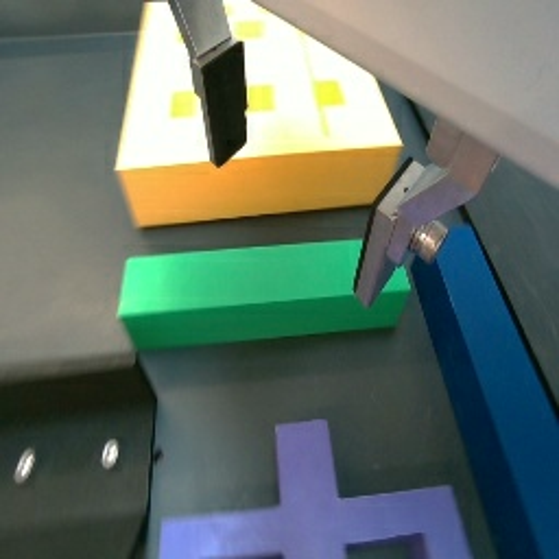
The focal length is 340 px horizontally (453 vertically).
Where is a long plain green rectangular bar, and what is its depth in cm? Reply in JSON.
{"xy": [284, 289], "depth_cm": 23.4}
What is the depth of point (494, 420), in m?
0.19
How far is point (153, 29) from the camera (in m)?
0.37
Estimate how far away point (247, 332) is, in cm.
25.0
